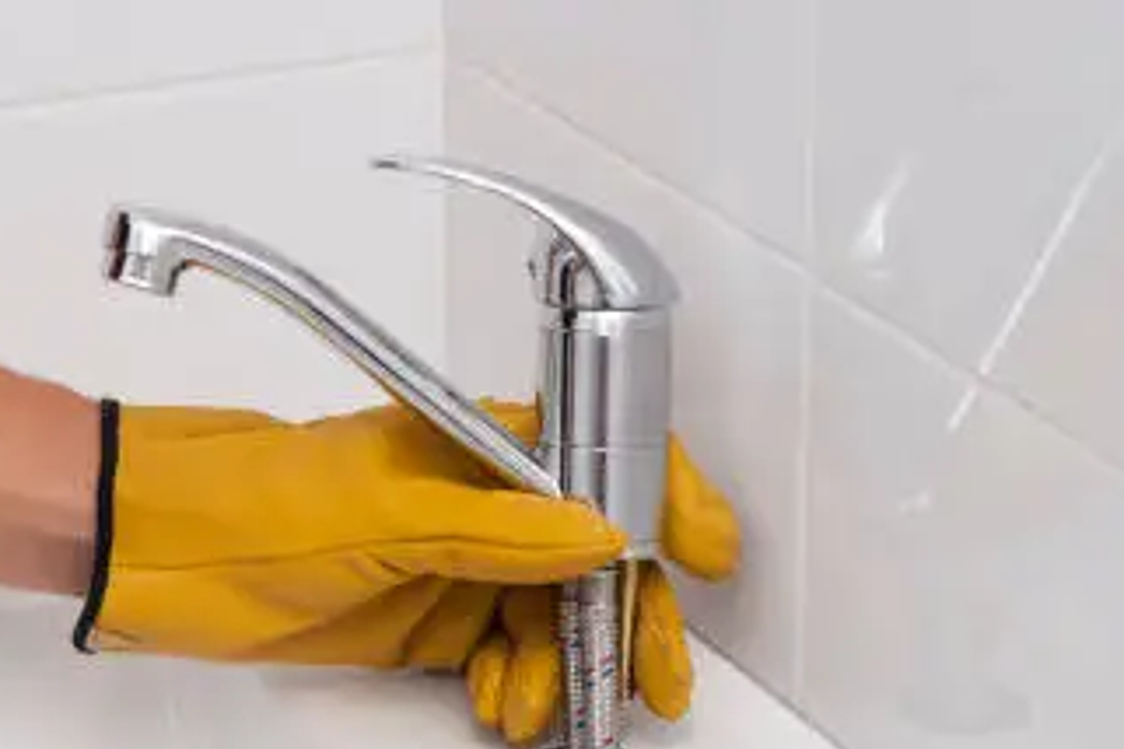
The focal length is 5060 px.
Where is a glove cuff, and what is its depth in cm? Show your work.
Pixel: (103, 526)
Edges: (89, 652), (113, 400)
Size in pixels = √((113 - 89)² + (652 - 400)²) = 253 px
True size ≈ 8.4 cm
Distance from the camera = focal length × true size / size in pixels = 5060 × 8.4 / 253 = 168.0 cm
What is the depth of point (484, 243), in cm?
183.7
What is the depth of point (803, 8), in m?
1.550
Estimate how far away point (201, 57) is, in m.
1.827
